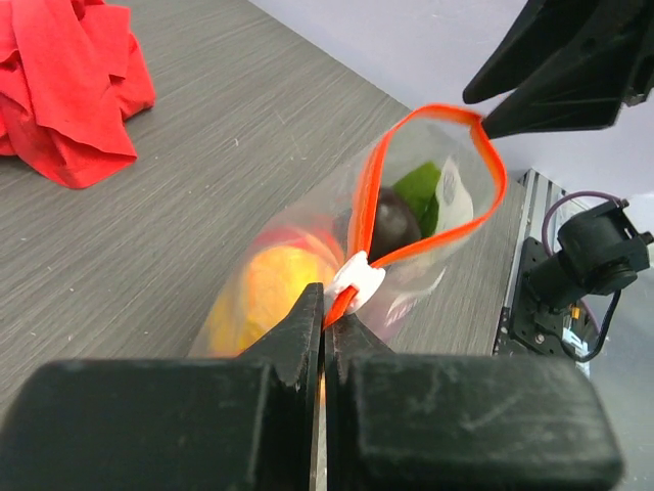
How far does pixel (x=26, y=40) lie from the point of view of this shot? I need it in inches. about 12.9 inches
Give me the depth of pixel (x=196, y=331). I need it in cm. about 34.7 centimeters
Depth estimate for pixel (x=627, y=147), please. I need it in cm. about 66.1 centimeters
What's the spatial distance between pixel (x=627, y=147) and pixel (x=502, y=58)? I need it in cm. about 55.5 centimeters
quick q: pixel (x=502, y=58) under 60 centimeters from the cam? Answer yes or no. yes
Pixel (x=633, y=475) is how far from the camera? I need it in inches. about 16.9 inches
